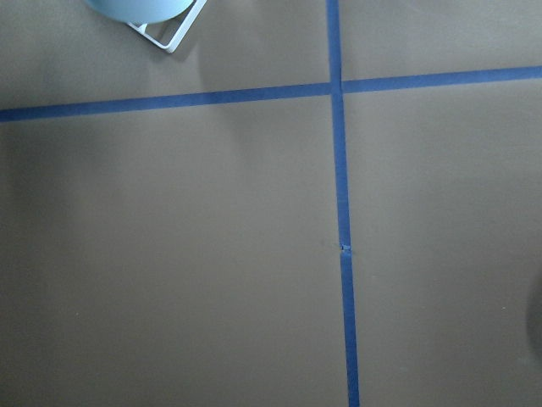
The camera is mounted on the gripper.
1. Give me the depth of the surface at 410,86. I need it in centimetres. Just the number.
32.1
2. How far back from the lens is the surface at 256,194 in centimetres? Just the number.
33.1
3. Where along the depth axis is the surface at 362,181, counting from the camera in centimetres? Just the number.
32.9
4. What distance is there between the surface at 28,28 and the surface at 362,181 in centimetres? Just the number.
30.1
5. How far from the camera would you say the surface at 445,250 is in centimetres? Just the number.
33.5
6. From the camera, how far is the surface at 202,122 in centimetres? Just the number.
32.6
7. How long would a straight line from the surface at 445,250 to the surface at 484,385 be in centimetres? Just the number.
12.8
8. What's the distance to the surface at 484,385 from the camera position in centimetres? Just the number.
34.6
